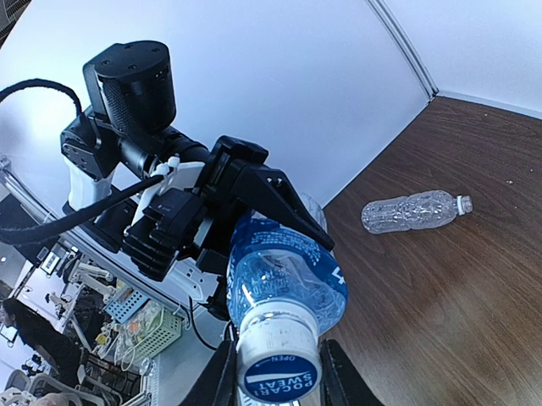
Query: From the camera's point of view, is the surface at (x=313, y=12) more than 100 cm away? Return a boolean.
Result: false
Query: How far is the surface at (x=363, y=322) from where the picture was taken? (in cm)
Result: 43.7 cm
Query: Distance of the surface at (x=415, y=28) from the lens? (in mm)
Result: 568 mm
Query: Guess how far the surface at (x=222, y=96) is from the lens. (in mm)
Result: 622 mm
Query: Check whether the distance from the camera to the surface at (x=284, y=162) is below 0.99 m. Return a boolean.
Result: true
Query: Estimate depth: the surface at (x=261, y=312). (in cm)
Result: 10.1 cm
